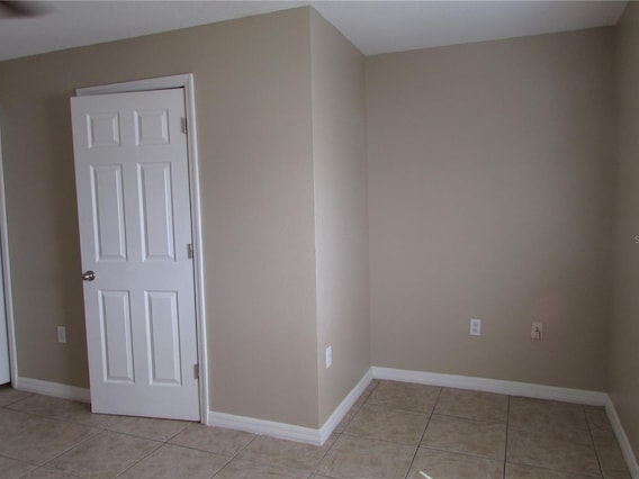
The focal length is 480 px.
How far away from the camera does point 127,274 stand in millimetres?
2963

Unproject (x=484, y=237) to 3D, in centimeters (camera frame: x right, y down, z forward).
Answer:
(111, -1, 324)

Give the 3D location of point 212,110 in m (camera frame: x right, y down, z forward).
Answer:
(-0.62, -0.74, 2.74)

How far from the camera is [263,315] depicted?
2.73 meters

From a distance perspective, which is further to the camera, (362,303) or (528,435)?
(362,303)

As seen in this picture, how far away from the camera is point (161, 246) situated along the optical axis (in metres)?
2.89

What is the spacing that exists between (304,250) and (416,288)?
1.17 metres

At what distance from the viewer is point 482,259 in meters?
3.25

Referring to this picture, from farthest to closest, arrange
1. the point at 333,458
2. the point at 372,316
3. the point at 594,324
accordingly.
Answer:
the point at 372,316
the point at 594,324
the point at 333,458

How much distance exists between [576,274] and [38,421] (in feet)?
11.6

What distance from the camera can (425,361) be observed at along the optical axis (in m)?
3.45

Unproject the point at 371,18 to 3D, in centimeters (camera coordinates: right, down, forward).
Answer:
(29, -124, 269)

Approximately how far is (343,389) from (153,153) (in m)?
1.87

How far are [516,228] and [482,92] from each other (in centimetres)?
93

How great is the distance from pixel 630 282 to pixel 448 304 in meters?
1.15

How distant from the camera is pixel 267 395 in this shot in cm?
276

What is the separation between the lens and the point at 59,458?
2565 mm

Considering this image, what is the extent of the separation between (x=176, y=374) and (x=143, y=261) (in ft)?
2.39

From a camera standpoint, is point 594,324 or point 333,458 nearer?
point 333,458

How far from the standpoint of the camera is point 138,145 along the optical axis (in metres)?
2.85

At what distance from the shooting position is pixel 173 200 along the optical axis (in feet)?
9.31

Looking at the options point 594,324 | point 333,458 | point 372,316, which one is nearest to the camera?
point 333,458

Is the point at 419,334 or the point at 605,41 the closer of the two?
the point at 605,41
